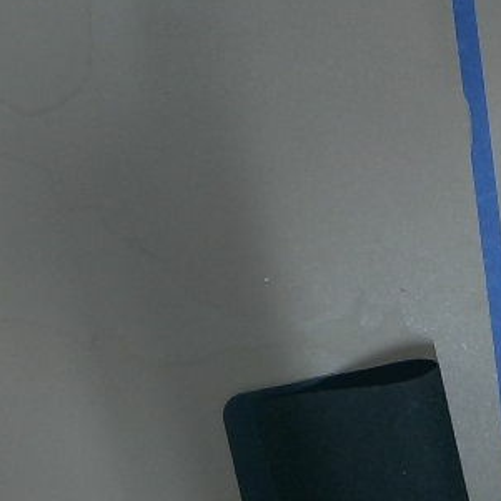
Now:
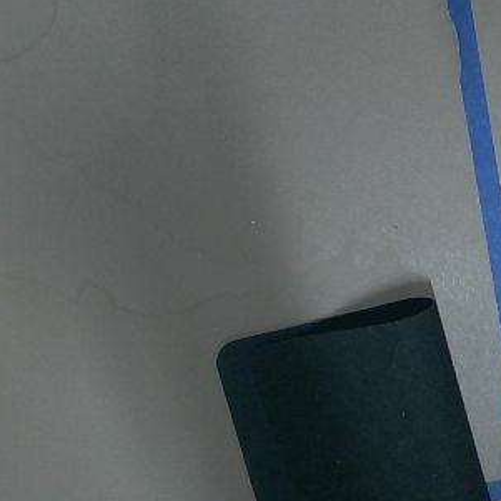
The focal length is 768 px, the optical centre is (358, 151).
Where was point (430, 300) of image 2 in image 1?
[433, 362]
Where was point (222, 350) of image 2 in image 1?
[229, 402]
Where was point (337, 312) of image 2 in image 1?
[342, 369]
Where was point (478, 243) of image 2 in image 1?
[481, 309]
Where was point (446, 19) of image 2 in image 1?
[460, 95]
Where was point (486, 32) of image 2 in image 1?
[497, 110]
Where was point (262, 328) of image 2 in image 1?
[269, 383]
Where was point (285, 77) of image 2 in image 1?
[305, 142]
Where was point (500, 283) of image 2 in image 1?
[500, 348]
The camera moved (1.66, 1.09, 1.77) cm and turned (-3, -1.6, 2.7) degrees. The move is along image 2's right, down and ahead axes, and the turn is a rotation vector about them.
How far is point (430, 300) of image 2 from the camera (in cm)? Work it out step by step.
Same point in image 1: (433, 362)
Lens distortion: small
Without the rotation = (433, 362) rotated by (3, 1.6, -2.7) degrees = (462, 316)
Shift in x = 462 − 430 = 32 px
Pixels from centre = 462 − 358 = 104 px
Depth = (focal length × move right − pixels from centre × move ahead) ÷ shift = (768 × 1.66 − 104 × 1.77) ÷ 32 = (1274.88 − 184.08) ÷ 32 = 1090.8 ÷ 32 = 34.1 cm
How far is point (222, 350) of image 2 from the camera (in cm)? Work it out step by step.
Same point in image 1: (229, 402)
Lens distortion: small
Without the rotation = (229, 402) rotated by (3, 1.6, -2.7) degrees = (264, 362)
Shift in x = 264 − 222 = 42 px
Pixels from centre = 264 − 358 = -94 px
Depth = (focal length × move right − pixels from centre × move ahead) ÷ shift = (768 × 1.66 − (-94) × 1.77) ÷ 42 = (1274.88 − (-166.38)) ÷ 42 = 1441.26 ÷ 42 = 34.3 cm
